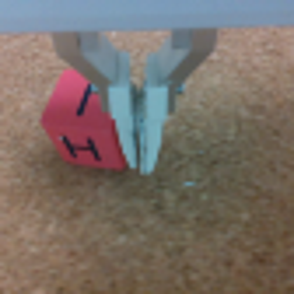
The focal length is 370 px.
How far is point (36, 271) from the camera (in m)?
0.167
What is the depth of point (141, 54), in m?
0.234
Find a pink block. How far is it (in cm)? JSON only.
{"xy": [75, 117], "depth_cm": 16.0}
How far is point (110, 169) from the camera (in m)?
0.192
